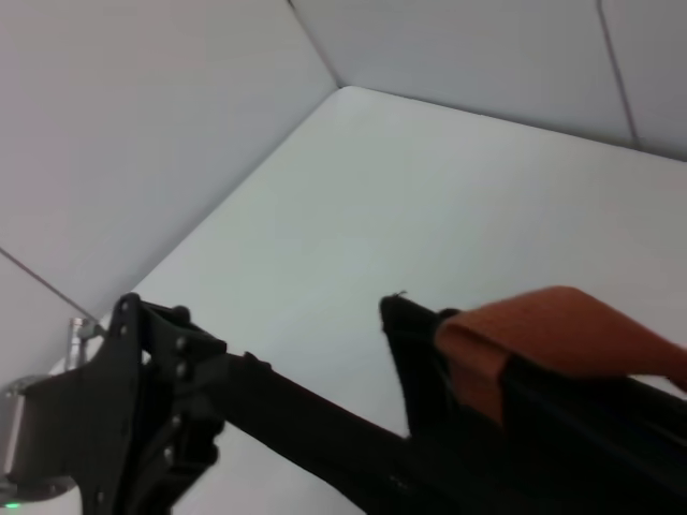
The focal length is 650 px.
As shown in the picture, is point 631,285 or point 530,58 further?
point 530,58

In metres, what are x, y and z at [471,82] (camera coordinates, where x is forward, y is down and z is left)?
(0.586, -0.159, -0.109)

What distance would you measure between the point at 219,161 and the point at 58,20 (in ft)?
0.714

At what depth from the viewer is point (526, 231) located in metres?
0.494

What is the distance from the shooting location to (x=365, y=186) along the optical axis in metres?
0.635

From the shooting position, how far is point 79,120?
2.151 ft

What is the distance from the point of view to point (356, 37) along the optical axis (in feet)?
2.224

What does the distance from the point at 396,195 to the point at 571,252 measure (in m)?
0.187

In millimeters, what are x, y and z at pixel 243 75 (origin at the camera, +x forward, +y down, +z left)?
(737, -207, 122)

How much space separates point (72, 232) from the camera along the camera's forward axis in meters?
0.691

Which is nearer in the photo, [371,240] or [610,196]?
[610,196]

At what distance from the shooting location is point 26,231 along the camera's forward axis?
0.664 meters

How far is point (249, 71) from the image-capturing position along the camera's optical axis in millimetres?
739

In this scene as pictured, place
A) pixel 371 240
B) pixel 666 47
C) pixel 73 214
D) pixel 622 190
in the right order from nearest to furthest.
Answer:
pixel 666 47, pixel 622 190, pixel 371 240, pixel 73 214

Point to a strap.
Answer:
(549,333)

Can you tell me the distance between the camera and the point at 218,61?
714mm

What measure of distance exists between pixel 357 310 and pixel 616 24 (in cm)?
27.6

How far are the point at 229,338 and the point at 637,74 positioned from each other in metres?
0.391
